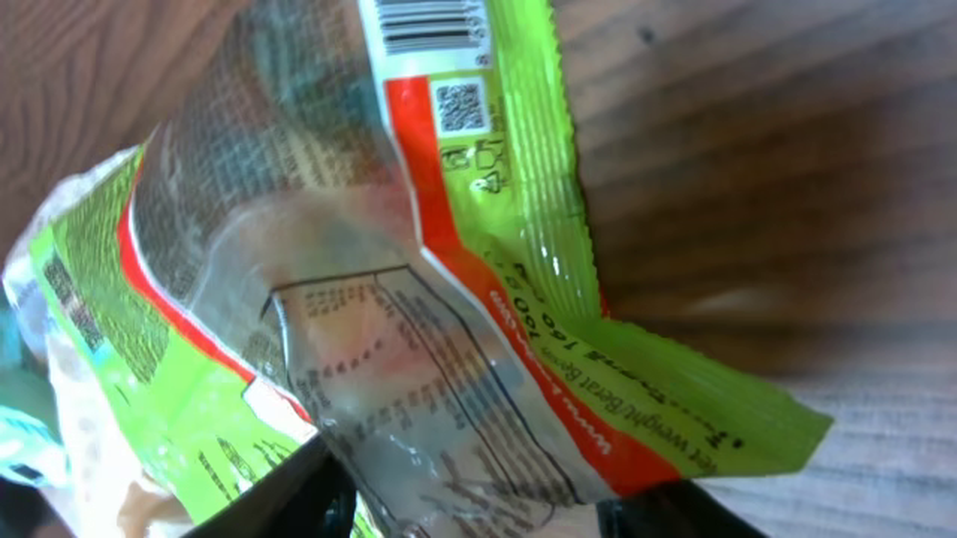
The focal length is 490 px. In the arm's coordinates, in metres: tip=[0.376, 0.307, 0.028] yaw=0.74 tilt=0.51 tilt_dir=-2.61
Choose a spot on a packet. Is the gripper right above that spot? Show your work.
Packet: pixel (320, 277)
Spot straight below the gripper: (542, 362)
Offset right in the picture ≈ -0.017 m
Offset up in the picture ≈ 0.038 m
Picture right, in the arm's axes = (cos(yaw), sin(yaw)) = (cos(0.74), sin(0.74)) = (0.738, 0.674)
Picture up, in the arm's axes = (-sin(yaw), cos(yaw)) = (-0.674, 0.738)
Move = offset right × picture right + offset up × picture up = -0.017 × (0.738, 0.674) + 0.038 × (-0.674, 0.738) = (-0.038, 0.017) m
Target = tip + move = (0.376, 0.307) + (-0.038, 0.017) = (0.338, 0.324) m
Distance to move = √((-0.038)² + 0.017²) = 0.042 m
Lined up (within 0.02 m)? 0.042 ≥ 0.02, so no
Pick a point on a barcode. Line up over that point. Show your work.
Barcode: pixel (426, 24)
Spot straight below the gripper: (542, 362)
Offset right in the picture ≈ -0.014 m
Offset up in the picture ≈ 0.077 m
Picture right, in the arm's axes = (cos(yaw), sin(yaw)) = (cos(0.74), sin(0.74)) = (0.738, 0.674)
Picture up, in the arm's axes = (-sin(yaw), cos(yaw)) = (-0.674, 0.738)
Move = offset right × picture right + offset up × picture up = -0.014 × (0.738, 0.674) + 0.077 × (-0.674, 0.738) = (-0.062, 0.047) m
Target = tip + move = (0.376, 0.307) + (-0.062, 0.047) = (0.314, 0.354) m
Distance to move = √((-0.062)² + 0.047²) = 0.078 m
Lined up before moving (within 0.02 m)? 0.078 ≥ 0.02, so no
